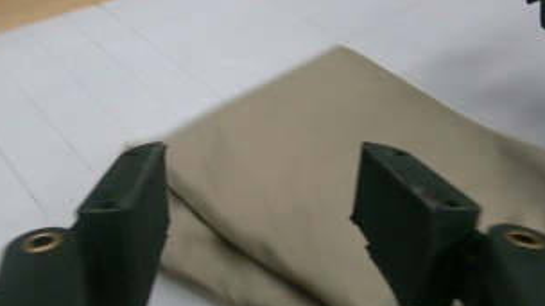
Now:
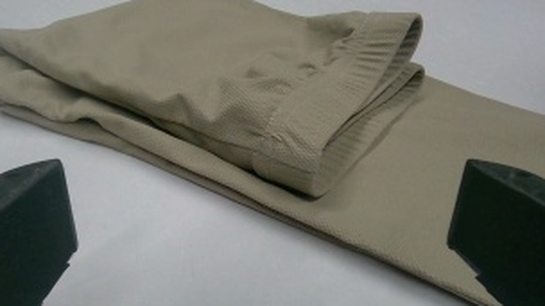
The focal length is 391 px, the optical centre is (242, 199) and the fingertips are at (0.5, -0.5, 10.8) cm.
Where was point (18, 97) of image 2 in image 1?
[184, 263]
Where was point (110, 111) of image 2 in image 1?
out of view
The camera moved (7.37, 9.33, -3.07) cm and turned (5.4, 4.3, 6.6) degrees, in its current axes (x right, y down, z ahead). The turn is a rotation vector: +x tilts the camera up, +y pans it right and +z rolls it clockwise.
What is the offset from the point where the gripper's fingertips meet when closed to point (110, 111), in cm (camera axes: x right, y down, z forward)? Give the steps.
Match in image 1: out of view, so can't triangulate
Estimated depth ≈ 19.1 cm
Right of the camera = (x − centre x) × depth / focal length = (110 − 242) × 19.1 / 391 = -6.4 cm
Down from the camera = (y − centre y) × depth / focal length = (111 − 199) × 19.1 / 391 = -4.3 cm
From the fingertips = (right, down, depth) − fingertips = (-6.4, -4.3, 19.1) − (0.5, -0.5, 10.8) = (-6.9, -3.8, 8.3) cm
Between the fingers? no
